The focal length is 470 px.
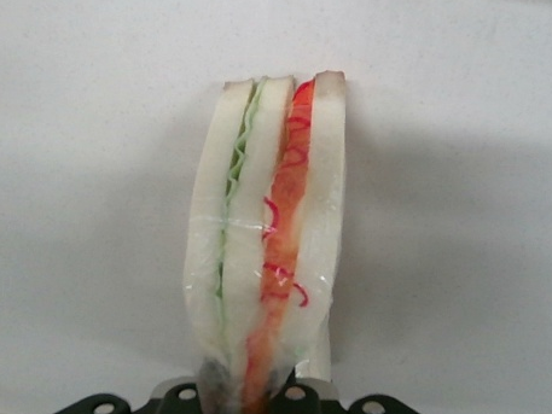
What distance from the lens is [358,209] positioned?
0.670 feet

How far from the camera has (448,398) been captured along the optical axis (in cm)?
23.1

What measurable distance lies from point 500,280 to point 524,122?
72mm

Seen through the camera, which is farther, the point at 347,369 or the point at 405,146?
the point at 347,369

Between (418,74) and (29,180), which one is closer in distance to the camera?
(418,74)

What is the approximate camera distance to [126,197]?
0.212 meters

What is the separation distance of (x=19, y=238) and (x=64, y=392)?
0.289ft

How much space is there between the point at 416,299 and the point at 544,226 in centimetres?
6.4

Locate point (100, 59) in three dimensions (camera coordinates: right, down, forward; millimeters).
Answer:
(-72, -61, 194)

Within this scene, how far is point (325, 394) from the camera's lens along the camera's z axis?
0.409 ft

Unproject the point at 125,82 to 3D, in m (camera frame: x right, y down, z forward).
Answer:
(-0.062, -0.052, 0.196)

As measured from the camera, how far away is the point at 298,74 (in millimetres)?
189

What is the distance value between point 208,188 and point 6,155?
11.6 cm

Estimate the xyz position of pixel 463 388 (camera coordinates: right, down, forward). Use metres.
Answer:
(0.093, 0.090, 0.229)

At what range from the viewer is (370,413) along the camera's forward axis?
0.106 meters

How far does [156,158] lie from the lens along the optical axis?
0.205 metres

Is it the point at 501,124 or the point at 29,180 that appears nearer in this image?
the point at 501,124

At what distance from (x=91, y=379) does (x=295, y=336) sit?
6.49 inches

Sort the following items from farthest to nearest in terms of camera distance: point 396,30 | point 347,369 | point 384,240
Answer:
1. point 347,369
2. point 384,240
3. point 396,30

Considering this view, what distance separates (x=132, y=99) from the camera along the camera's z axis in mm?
198

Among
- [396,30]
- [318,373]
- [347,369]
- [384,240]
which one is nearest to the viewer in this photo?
[318,373]

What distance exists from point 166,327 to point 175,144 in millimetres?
92

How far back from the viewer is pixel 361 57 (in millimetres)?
185
